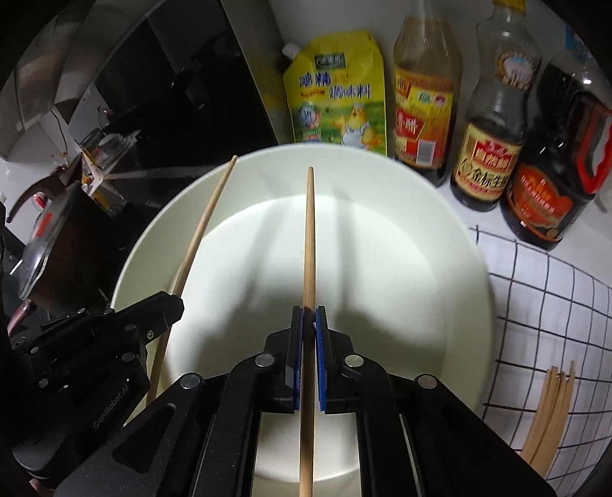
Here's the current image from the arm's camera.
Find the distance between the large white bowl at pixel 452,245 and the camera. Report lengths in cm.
I'd estimate 13.3 cm.
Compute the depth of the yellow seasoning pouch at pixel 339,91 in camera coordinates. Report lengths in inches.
The yellow seasoning pouch at pixel 339,91 sits about 8.8 in away.
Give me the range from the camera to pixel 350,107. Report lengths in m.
Roughly 0.230 m.
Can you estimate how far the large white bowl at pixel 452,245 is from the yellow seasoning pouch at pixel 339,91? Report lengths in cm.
21.7 cm or so.
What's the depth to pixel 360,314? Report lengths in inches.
About 6.6 in.
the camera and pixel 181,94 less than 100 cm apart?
yes
